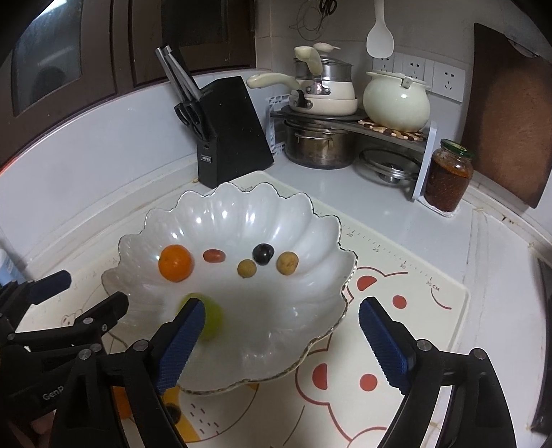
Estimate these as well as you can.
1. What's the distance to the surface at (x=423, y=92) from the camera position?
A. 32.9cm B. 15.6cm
A.
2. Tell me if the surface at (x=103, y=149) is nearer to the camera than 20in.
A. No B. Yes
B.
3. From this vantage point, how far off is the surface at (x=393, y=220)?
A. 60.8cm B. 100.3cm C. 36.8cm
C.
